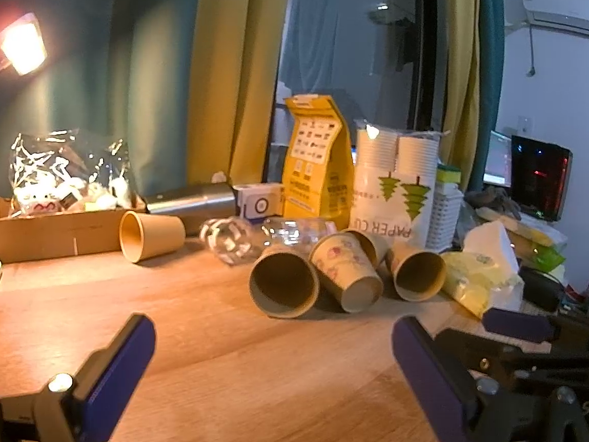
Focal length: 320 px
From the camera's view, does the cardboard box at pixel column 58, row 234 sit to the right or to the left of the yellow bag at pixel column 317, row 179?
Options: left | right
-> left
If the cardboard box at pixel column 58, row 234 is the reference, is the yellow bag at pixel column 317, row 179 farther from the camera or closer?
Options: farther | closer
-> farther
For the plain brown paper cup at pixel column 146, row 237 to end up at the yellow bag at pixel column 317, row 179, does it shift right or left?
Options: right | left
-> right
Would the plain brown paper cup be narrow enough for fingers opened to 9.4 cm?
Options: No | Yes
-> Yes
